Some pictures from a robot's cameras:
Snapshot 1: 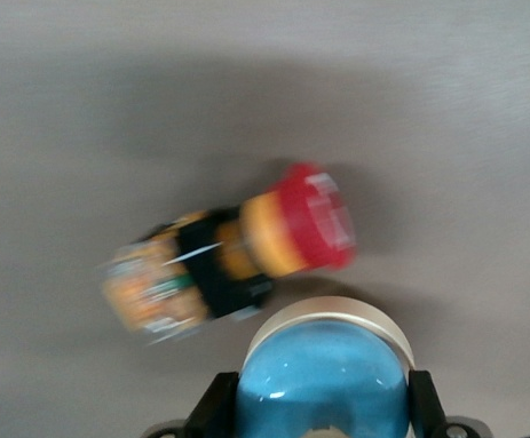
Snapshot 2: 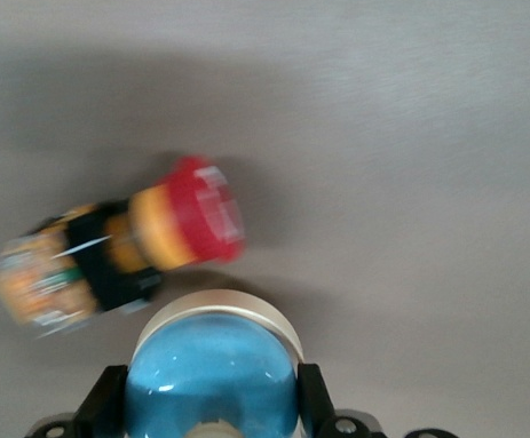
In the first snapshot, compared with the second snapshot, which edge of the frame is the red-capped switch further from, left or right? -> left
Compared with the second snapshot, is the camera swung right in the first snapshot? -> no
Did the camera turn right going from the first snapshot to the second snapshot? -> yes
